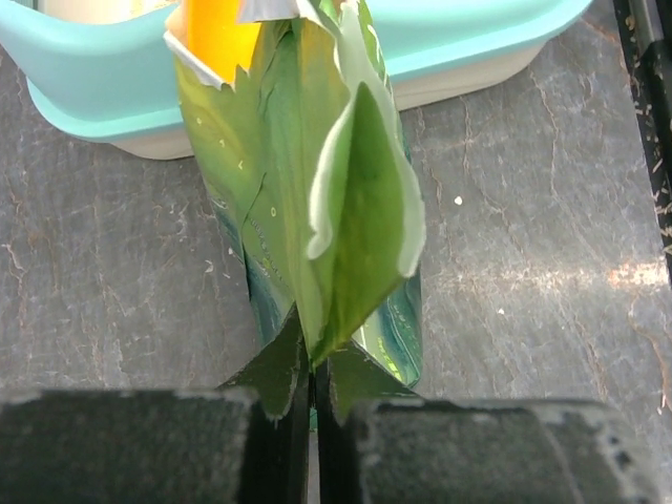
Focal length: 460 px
The depth of the spot at (597, 82) is four hundred one millimetres.
The distance from the camera to the spot at (603, 197) comes out to three hundred seventy-three millimetres.
As far as I can tell, the spot at (255, 344) is three hundred eighty-two millimetres from the camera.
